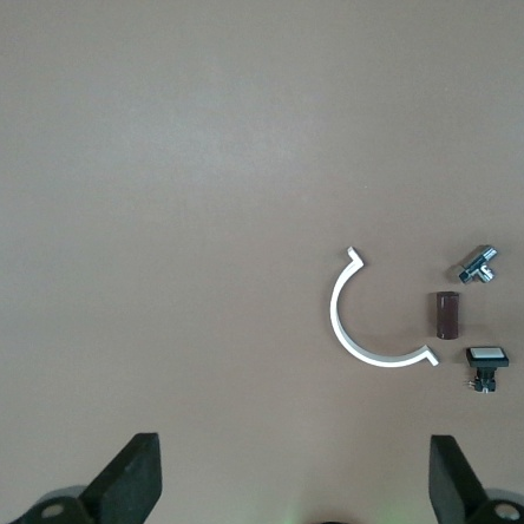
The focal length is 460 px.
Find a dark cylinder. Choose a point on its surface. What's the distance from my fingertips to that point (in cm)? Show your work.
Where the fingertips would meet: pixel (294, 461), depth ≈ 16.4 cm
Dark cylinder: pixel (446, 300), depth ≈ 60.4 cm
Forward = object depth - fingertip depth = 60.4 - 16.4 = 44.0 cm
Right of the fingertips ≈ 17.3 cm
Down from the fingertips ≈ -4.6 cm
Straight-line distance = √(forward² + right² + down²) = √(44.0² + 17.3² + (-4.6)²) = 47.5 cm
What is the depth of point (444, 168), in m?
0.592
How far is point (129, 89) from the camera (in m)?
0.606
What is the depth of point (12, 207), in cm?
65.7
